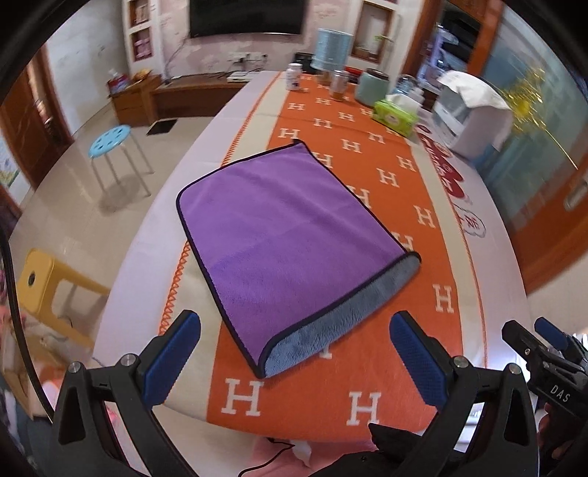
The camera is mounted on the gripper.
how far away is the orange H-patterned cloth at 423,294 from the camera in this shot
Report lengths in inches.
Maybe 12.1 in.
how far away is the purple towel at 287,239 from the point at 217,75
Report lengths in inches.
Around 90.0 in, point to point.
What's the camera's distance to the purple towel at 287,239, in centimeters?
Looks like 32.5 cm.
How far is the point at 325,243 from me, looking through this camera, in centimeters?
32.9 cm.
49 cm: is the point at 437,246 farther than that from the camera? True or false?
false
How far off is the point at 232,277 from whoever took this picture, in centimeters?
The camera is 28.5 cm from the point at 232,277.
